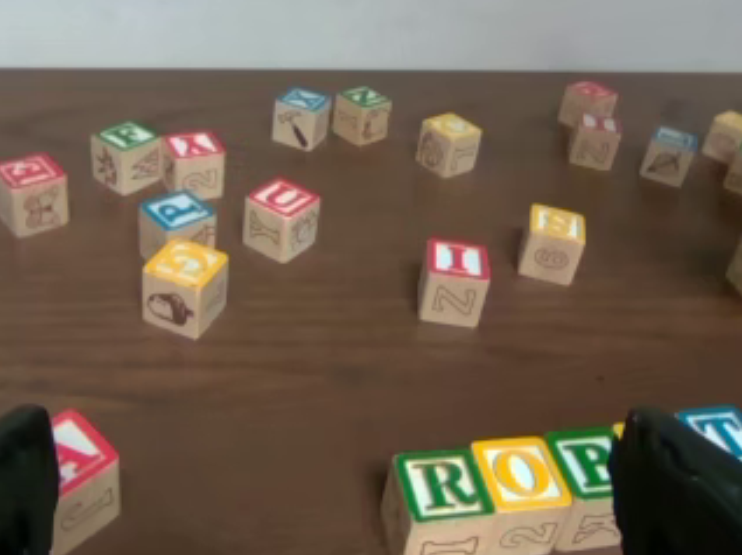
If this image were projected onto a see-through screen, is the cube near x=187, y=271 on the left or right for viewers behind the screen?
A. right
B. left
A
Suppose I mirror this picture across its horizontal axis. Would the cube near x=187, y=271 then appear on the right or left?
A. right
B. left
B
